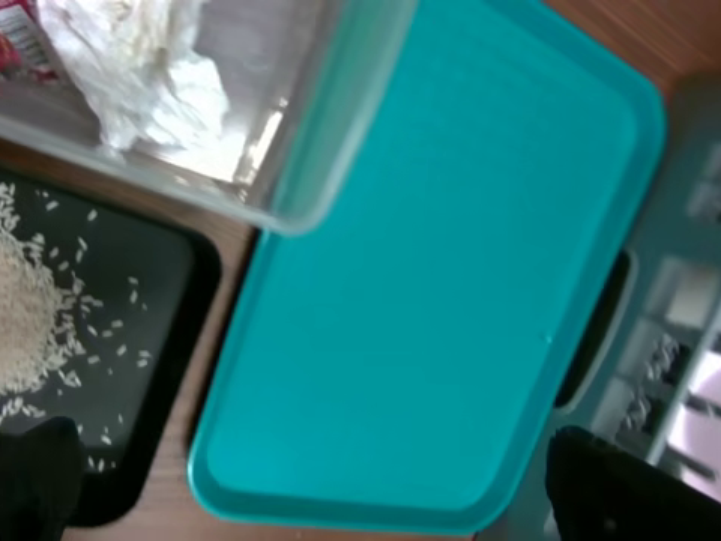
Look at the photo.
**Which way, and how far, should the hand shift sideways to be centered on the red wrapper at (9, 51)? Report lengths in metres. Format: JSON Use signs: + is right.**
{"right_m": -0.133}

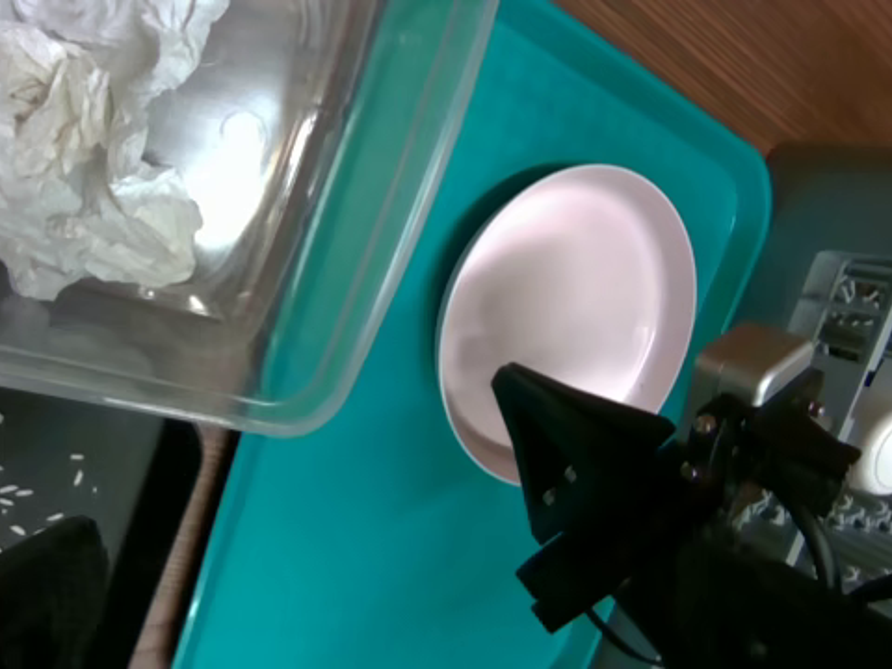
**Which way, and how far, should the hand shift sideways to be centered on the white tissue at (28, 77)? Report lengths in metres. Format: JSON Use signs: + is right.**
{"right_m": -0.106}

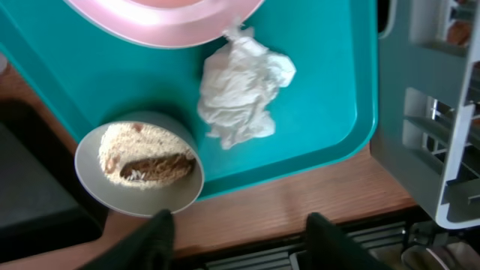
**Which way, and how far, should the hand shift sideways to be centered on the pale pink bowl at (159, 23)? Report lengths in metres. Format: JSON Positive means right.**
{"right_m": -0.063}

